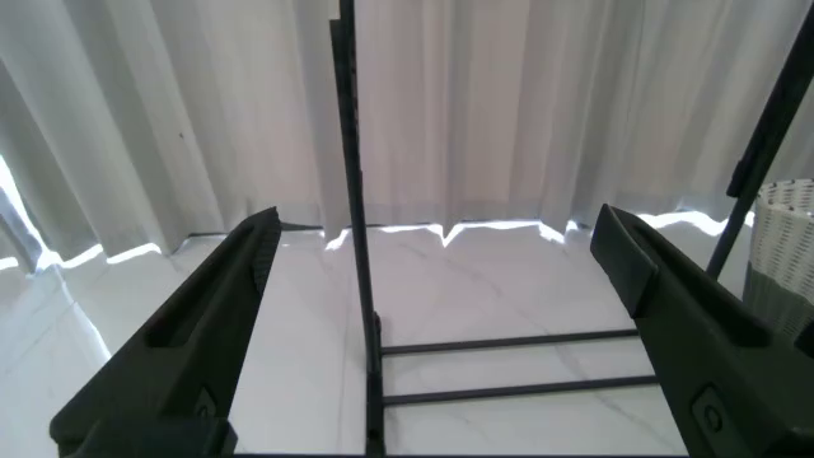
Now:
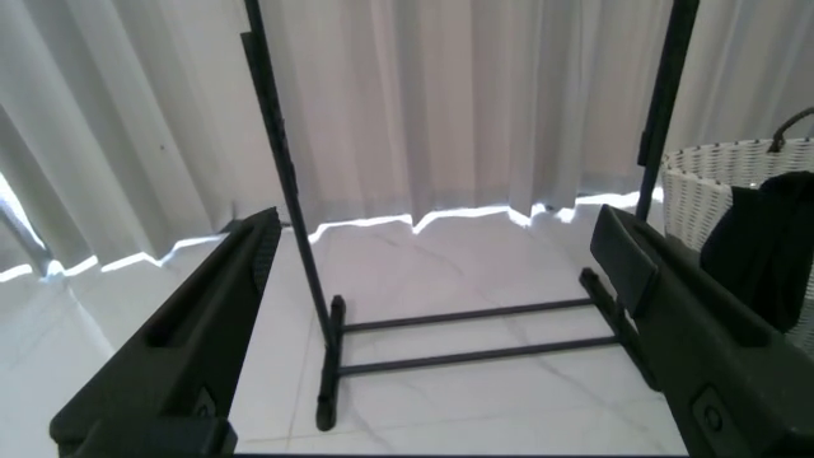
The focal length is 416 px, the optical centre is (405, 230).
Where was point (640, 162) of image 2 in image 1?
[731, 193]
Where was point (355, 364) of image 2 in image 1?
[401, 393]
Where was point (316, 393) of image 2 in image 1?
[361, 427]
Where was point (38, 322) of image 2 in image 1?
[30, 325]
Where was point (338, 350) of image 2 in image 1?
[380, 376]
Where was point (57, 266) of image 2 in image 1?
[52, 259]
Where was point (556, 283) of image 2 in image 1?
[604, 309]
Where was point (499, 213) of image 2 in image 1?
[529, 227]
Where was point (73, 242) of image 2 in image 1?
[72, 233]
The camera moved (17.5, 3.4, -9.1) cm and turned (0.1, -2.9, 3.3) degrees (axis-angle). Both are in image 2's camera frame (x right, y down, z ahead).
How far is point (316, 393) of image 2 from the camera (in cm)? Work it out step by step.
Same point in image 1: (361, 427)
Lens distortion: small
Corrected for the turn = (361, 427) rotated by (-0.1, 2.9, -3.3) degrees = (394, 429)
Parallax in x = 394 − 316 = 78 px
Pixels from centre = 394 − 405 = -11 px
Depth = (focal length × move right − pixels from centre × move ahead) ÷ parallax = (416 × 17.5 − (-11) × (-9.1)) ÷ 78 = (7280 − 100.1) ÷ 78 = 7179.9 ÷ 78 = 92.0 cm
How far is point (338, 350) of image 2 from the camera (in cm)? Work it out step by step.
Same point in image 1: (380, 376)
Lens distortion: small
Corrected for the turn = (380, 376) rotated by (-0.1, 2.9, -3.3) degrees = (410, 377)
Parallax in x = 410 − 338 = 72 px
Pixels from centre = 410 − 405 = 5 px
Depth = (focal length × move right − pixels from centre × move ahead) ÷ parallax = (416 × 17.5 − 5 × (-9.1)) ÷ 72 = (7280 − (-45.5)) ÷ 72 = 7325.5 ÷ 72 = 101.7 cm
